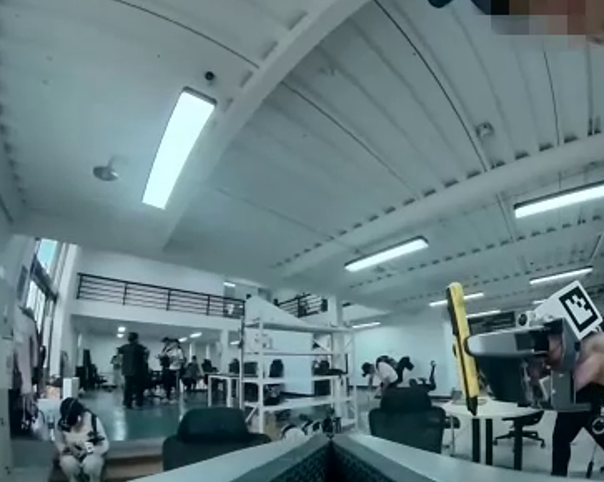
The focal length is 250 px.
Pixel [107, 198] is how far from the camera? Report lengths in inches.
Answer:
97.6 inches
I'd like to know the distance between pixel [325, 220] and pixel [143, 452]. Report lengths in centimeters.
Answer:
353.5 centimeters
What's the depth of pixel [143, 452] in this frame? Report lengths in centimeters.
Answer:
198.1 centimeters
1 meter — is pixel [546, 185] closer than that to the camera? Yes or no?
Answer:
no
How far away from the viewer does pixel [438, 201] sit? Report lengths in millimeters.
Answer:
2463 millimeters
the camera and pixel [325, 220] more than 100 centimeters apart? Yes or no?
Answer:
yes
